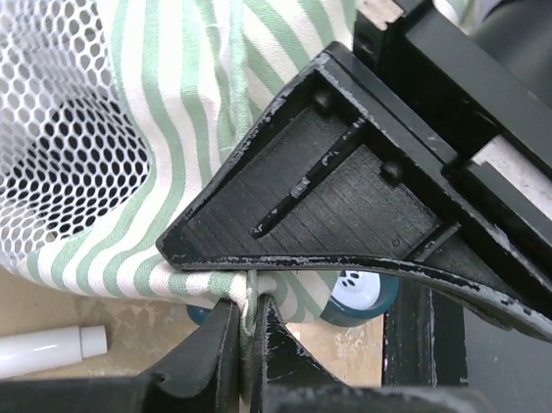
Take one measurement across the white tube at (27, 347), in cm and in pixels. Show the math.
Physical size ~ 3.1 cm
Edges: (25, 334), (31, 372)
Size in the image = sqrt((31 - 25)**2 + (372 - 334)**2) = 38 px
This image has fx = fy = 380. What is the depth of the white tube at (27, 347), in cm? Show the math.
Distance = focal length * physical size / size in the image = 380 * 3.1 / 38 = 31.0 cm
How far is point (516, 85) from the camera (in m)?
0.087
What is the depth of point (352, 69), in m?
0.104
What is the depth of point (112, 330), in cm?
35.5
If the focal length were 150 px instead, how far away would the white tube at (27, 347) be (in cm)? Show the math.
Distance = focal length * physical size / size in the image = 150 * 3.1 / 38 = 12.2 cm
